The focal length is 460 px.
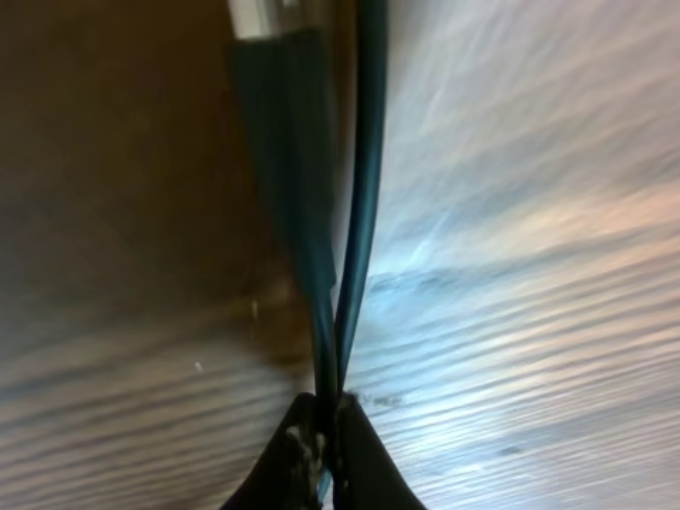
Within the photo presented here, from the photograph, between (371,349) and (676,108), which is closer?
(676,108)

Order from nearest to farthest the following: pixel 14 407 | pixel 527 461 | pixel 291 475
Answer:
pixel 291 475
pixel 14 407
pixel 527 461

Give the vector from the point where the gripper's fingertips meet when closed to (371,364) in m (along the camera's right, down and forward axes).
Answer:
(0.009, -0.010, 0.007)

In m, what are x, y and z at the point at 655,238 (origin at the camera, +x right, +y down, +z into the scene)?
(0.063, -0.003, 0.092)

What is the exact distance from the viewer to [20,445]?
0.102 m

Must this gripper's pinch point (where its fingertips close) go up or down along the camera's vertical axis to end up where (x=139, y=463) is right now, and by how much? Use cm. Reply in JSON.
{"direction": "down", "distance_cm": 1.7}

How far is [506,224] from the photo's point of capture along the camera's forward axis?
85mm

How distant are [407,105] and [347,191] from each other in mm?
17

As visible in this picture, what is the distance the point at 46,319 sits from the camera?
0.276 feet

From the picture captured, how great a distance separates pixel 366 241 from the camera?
81mm

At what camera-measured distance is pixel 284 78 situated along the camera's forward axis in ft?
0.214

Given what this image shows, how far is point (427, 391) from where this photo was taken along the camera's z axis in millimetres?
109

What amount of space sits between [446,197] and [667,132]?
39 mm

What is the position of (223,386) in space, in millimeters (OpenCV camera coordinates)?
(-26, 29, 100)

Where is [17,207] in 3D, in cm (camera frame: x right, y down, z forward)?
(-5.1, -0.8, 7.1)

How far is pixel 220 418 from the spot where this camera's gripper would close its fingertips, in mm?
28

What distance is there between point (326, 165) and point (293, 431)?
4.3cm

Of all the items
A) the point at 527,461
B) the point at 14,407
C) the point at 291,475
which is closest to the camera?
the point at 291,475

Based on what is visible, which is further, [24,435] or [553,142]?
[24,435]

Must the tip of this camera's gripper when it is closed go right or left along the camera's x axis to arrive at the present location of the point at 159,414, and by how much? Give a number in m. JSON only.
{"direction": "left", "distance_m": 0.038}

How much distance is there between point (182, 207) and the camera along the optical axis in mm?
75

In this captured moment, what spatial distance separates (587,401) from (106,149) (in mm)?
125

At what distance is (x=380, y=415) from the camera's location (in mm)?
113

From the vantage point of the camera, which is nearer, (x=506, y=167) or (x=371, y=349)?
(x=506, y=167)

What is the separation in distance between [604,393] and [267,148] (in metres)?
0.107

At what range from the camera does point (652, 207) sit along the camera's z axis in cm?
8.8

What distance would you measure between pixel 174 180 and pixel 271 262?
0.072 feet
